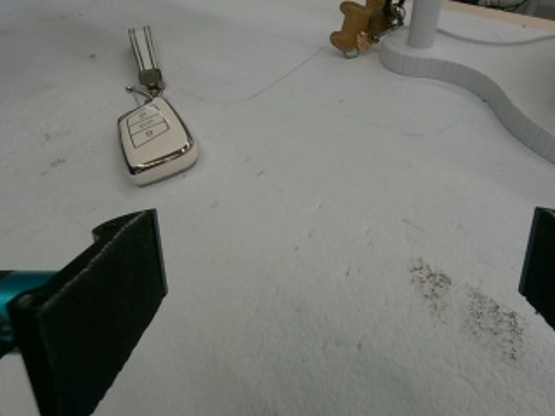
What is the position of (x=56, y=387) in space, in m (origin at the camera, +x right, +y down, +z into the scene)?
(-0.034, 0.028, 0.061)

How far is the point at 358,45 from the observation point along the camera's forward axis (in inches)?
11.72

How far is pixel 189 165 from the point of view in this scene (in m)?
0.227

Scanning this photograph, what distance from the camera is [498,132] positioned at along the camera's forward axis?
22.7 centimetres

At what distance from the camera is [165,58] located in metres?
0.324

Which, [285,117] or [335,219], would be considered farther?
[285,117]

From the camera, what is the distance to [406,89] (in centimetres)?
26.6

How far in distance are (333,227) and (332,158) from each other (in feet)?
0.172

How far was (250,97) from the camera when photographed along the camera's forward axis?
0.274 m

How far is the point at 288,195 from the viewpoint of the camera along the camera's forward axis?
20.5 cm

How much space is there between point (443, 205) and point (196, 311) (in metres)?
0.132

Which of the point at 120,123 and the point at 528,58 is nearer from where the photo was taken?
the point at 120,123

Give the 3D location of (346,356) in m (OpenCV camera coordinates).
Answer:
(0.027, 0.057, 0.145)

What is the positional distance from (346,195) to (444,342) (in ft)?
0.289

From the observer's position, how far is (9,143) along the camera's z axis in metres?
0.258

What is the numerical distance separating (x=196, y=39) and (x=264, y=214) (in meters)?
0.227

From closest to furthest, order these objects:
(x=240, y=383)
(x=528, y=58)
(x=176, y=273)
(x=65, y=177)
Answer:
(x=240, y=383)
(x=176, y=273)
(x=65, y=177)
(x=528, y=58)

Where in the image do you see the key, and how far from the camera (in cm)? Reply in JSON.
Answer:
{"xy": [155, 137], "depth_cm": 22.1}
